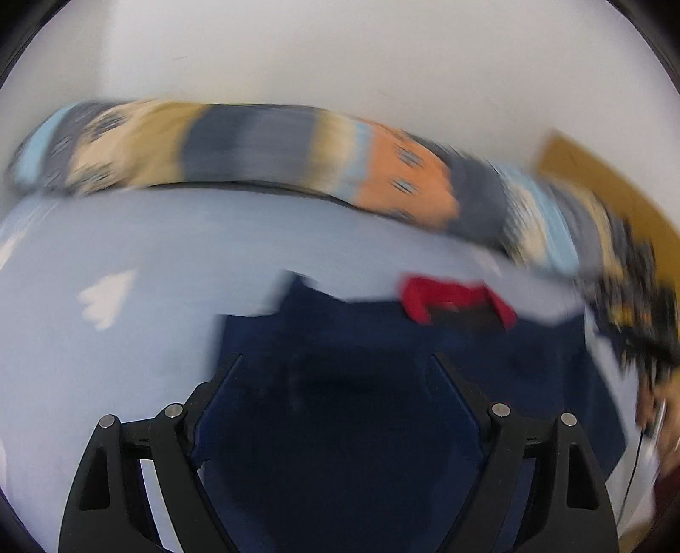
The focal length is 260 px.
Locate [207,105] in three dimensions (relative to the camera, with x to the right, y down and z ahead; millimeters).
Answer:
(-230, -314, 334)

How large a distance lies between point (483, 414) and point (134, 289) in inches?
11.33

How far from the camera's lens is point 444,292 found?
293 mm

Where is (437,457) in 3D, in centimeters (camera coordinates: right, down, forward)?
(7.7, 13.4, 16.3)

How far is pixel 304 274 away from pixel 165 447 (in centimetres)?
23.5

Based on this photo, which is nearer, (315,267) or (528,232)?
(315,267)

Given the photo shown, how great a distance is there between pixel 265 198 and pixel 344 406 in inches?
12.46

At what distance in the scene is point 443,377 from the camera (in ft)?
0.299

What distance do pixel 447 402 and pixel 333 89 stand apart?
0.916 meters

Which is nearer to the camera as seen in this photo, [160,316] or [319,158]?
[160,316]

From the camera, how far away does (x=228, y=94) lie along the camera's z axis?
646mm

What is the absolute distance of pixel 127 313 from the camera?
184 millimetres

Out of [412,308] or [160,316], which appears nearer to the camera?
[160,316]

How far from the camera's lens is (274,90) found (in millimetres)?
668

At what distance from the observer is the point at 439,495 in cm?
14.0

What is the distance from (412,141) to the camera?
0.438 m

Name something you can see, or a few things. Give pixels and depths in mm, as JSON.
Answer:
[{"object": "patterned bolster", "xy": [255, 145], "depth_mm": 342}]

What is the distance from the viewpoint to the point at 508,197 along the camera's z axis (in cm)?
39.0
